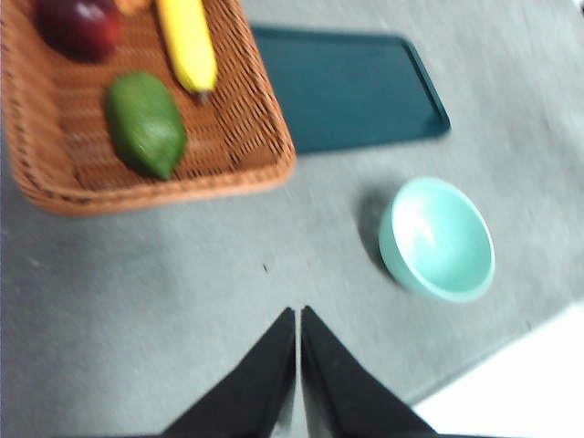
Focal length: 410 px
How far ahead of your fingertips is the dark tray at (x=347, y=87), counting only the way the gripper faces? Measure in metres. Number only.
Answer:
0.417
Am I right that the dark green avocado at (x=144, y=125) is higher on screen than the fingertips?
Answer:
yes
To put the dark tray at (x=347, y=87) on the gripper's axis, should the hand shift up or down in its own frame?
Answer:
up
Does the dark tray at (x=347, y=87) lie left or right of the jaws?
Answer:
right
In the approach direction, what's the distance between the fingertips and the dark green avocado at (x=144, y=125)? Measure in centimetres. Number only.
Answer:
20.1
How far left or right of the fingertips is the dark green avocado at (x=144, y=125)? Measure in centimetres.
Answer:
left: 11.3
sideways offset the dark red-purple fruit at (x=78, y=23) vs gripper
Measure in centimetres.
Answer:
left: 16.7
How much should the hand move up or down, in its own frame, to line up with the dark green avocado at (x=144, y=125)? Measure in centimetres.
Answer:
up: 2.9
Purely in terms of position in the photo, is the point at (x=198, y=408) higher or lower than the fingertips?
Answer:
lower
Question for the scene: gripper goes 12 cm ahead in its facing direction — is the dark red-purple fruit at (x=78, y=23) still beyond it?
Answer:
yes
